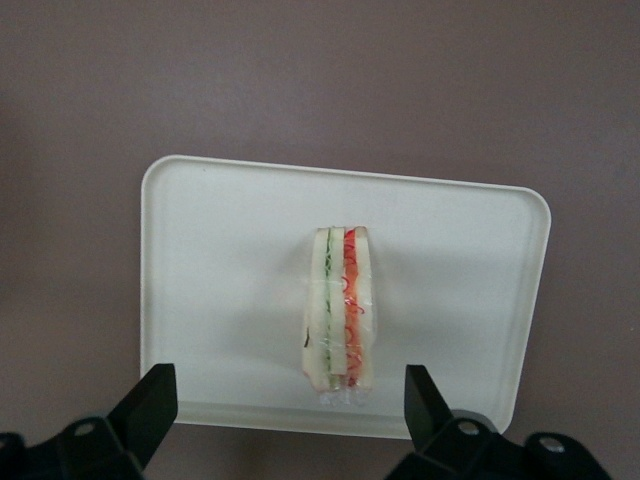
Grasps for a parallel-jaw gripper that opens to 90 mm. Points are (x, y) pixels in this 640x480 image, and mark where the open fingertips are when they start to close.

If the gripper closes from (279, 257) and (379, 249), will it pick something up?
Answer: No

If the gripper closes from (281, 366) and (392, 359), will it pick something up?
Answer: Yes

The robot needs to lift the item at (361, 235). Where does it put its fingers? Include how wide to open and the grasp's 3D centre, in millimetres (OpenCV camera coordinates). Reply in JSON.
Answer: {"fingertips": [[294, 332], [387, 347]], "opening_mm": 76, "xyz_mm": [15, 76, 311]}

